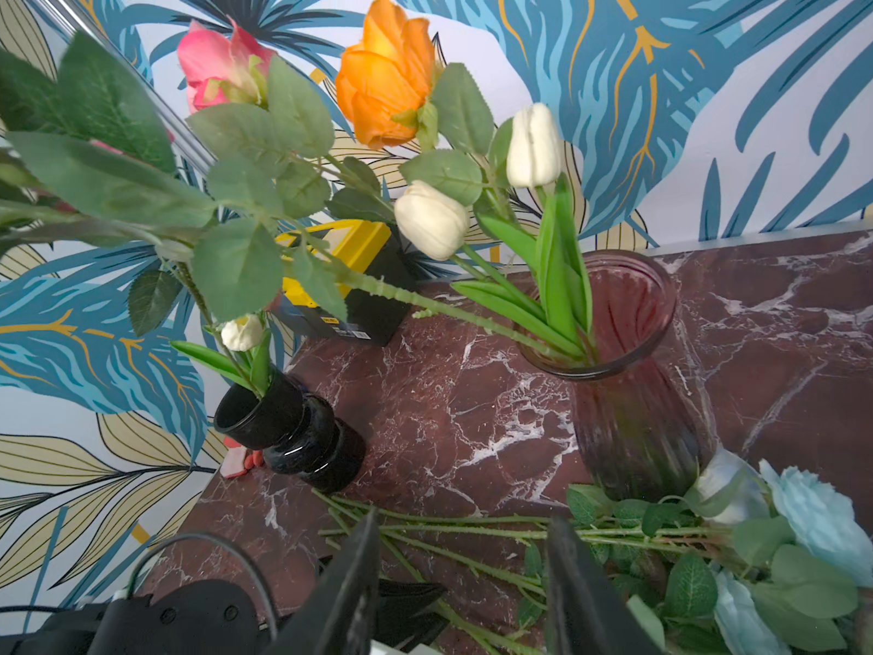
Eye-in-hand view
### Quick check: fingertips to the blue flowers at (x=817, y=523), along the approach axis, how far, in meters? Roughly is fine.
Projected onto the approach axis, the distance from the fingertips to the blue flowers at (x=817, y=523) comes to 0.09 meters.

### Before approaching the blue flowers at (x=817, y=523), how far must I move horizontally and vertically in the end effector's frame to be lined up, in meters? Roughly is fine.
In the end effector's frame, pointing the fingers straight at the blue flowers at (x=817, y=523) calls for a shift of 0.21 meters right and 0.11 meters down.

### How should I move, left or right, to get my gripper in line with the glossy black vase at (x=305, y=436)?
The glossy black vase at (x=305, y=436) is positioned to the gripper's left.

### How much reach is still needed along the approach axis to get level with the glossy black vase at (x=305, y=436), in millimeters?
For the fingertips to be even with the glossy black vase at (x=305, y=436), the arm must advance 302 millimeters.

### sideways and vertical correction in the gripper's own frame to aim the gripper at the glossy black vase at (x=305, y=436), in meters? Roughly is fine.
In the gripper's frame, pointing the fingers straight at the glossy black vase at (x=305, y=436) calls for a shift of 0.20 meters left and 0.25 meters down.

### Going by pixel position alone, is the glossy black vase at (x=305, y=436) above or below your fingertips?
In the image, the glossy black vase at (x=305, y=436) is above the fingertips.

